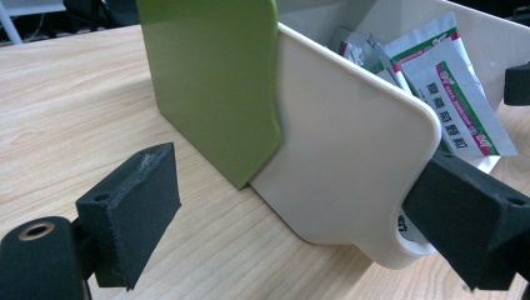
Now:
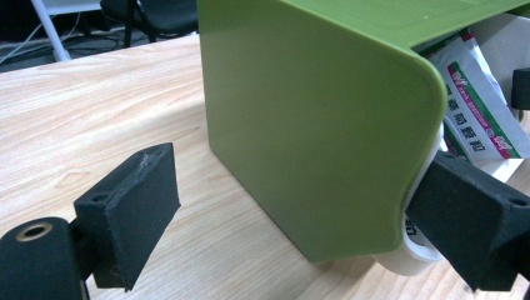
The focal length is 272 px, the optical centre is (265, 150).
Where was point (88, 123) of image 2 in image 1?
[44, 94]
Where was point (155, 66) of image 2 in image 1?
[112, 48]
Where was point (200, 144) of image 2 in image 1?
[151, 108]
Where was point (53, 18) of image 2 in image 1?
[14, 19]
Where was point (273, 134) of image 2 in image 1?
[196, 75]
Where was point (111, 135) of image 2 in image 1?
[67, 103]
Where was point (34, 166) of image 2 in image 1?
out of view
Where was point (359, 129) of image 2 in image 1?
[240, 47]
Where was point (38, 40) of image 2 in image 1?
out of view
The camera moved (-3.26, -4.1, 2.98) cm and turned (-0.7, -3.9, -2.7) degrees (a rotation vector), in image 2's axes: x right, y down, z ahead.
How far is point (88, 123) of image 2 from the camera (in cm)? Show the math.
In image 1: (44, 94)
Lens distortion: small
Corrected for the turn = (44, 94) rotated by (0.7, 3.9, 2.7) degrees = (75, 84)
Disparity in y = 84 - 123 = -39 px
Pixels from centre = 84 - 150 = -66 px
Depth = (focal length * move down - pixels from centre * move ahead) / disparity = (272 * (-4.1) - (-66) * 2.98) / (-39) = (-1115.2 - (-196.68)) / (-39) = -918.52 / (-39) = 23.6 cm
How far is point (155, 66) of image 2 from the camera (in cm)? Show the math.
In image 1: (112, 48)
Lens distortion: small
Corrected for the turn = (112, 48) rotated by (0.7, 3.9, 2.7) degrees = (140, 41)
Disparity in y = 41 - 66 = -25 px
Pixels from centre = 41 - 150 = -109 px
Depth = (focal length * move down - pixels from centre * move ahead) / disparity = (272 * (-4.1) - (-109) * 2.98) / (-25) = (-1115.2 - (-324.82)) / (-25) = -790.38 / (-25) = 31.6 cm
